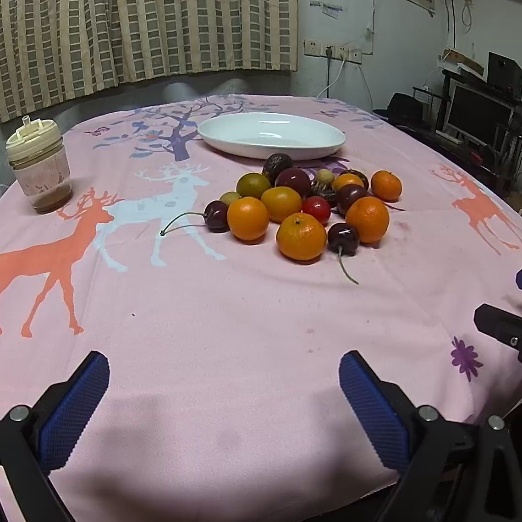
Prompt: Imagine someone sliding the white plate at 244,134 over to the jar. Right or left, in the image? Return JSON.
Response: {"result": "left"}

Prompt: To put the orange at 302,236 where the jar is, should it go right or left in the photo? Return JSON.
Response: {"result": "left"}

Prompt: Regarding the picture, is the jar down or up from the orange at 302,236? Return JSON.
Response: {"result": "up"}

